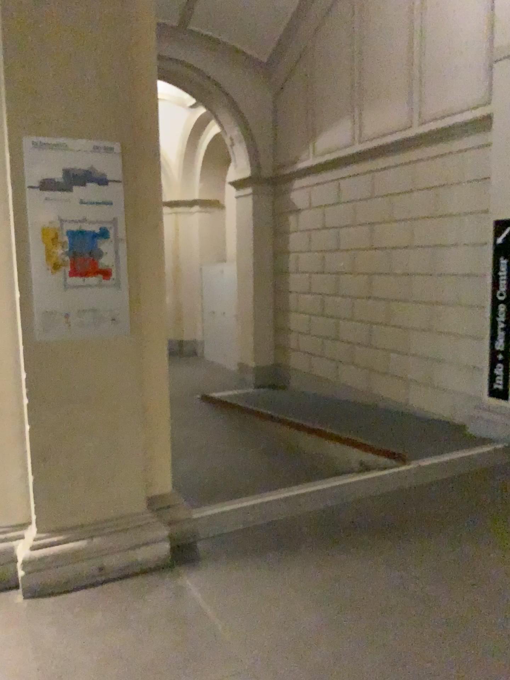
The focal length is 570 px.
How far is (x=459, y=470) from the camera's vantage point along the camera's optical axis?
4012 mm

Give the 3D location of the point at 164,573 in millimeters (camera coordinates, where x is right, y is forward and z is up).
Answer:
(-450, 2818, -1161)

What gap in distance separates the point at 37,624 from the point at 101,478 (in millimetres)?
680

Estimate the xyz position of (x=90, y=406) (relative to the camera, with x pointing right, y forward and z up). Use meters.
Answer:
(-0.80, 2.77, -0.33)

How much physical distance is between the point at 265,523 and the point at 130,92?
2.42 meters

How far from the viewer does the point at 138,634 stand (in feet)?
7.75

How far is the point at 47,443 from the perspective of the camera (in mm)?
2689

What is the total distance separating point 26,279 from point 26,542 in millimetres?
1228

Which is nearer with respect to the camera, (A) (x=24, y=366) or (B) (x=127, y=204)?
(A) (x=24, y=366)

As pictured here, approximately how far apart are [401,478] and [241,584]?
161 centimetres

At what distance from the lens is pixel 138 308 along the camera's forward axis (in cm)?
293

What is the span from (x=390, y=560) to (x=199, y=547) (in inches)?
39.1

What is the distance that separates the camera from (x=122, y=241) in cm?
277

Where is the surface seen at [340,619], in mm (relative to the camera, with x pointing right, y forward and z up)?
(358, 2439, -1198)

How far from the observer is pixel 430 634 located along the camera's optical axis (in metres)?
2.33

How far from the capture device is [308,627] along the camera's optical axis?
2.39 meters

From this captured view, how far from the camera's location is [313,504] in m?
3.54

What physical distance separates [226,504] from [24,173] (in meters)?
2.10

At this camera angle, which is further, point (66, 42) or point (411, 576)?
point (411, 576)

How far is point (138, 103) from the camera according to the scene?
284cm

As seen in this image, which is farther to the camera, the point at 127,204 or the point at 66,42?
the point at 127,204
